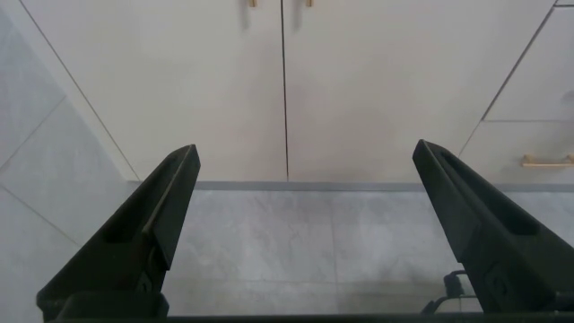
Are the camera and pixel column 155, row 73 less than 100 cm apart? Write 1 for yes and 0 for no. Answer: 1
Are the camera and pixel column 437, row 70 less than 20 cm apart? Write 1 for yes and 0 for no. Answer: 0
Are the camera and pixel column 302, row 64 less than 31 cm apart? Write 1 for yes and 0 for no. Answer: 0
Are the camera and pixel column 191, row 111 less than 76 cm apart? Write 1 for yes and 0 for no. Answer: 1
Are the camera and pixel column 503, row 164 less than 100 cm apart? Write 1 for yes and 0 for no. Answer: 1
